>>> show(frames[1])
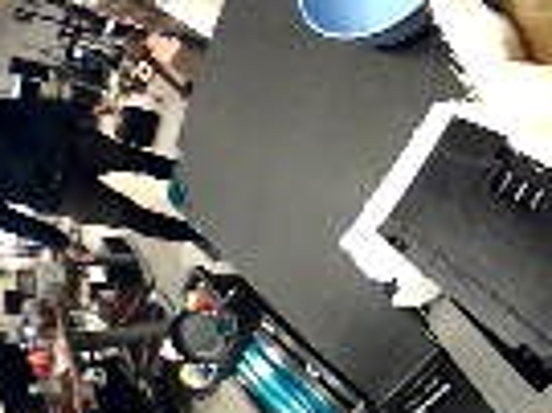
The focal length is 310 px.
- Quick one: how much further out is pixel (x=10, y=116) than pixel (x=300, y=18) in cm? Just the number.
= 57.7
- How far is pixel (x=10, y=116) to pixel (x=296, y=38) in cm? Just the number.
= 122.6
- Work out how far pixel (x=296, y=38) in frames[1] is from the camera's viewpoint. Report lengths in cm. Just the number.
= 39.3
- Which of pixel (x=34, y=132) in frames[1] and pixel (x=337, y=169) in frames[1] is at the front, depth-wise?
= pixel (x=337, y=169) in frames[1]
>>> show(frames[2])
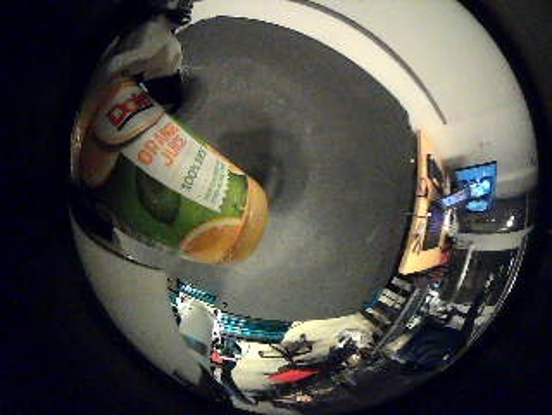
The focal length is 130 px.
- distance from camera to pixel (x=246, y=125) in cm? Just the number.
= 26.0
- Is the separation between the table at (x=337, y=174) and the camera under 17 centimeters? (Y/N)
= N
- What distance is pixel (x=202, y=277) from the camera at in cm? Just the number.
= 17.9
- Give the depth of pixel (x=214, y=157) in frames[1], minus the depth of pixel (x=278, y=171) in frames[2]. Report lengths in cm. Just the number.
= 25.1
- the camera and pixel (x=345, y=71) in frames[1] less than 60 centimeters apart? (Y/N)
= Y
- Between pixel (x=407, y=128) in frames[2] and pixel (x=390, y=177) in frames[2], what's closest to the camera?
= pixel (x=390, y=177) in frames[2]
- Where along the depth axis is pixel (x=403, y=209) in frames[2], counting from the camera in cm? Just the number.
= 32.5
